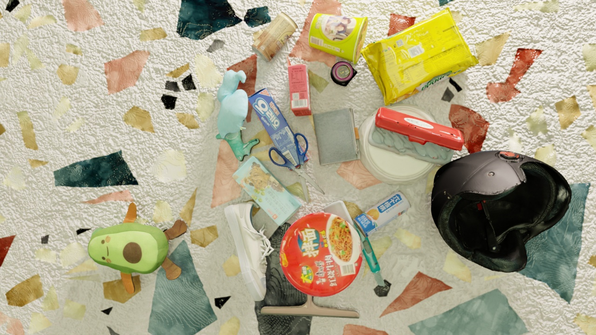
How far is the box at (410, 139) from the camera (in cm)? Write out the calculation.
Opposite edges: (374, 122), (462, 148)
Physical size across the view ≈ 21.1 cm
Size in pixels = sqrt((462 - 374)^2 + (148 - 122)^2) = 92 px
Focal length ≈ 430 px
Depth = focal length * physical size / size in pixels = 430 * 21.1 / 92 = 98.6 cm
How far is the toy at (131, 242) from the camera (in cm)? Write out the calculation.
Opposite edges: (93, 231), (186, 231)
Physical size across the view ≈ 23.3 cm
Size in pixels = 186 - 93 = 93 px
Depth = focal length * physical size / size in pixels = 430 * 23.3 / 93 = 107.7 cm
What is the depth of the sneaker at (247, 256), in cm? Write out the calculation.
Opposite edges: (236, 204), (263, 299)
Physical size across the view ≈ 24.3 cm
Size in pixels = sqrt((263 - 236)^2 + (299 - 204)^2) = 99 px
Depth = focal length * physical size / size in pixels = 430 * 24.3 / 99 = 105.5 cm
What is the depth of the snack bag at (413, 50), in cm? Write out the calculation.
Opposite edges: (373, 77), (462, 36)
Physical size across the view ≈ 23.3 cm
Size in pixels = sqrt((462 - 373)^2 + (77 - 36)^2) = 98 px
Depth = focal length * physical size / size in pixels = 430 * 23.3 / 98 = 102.2 cm
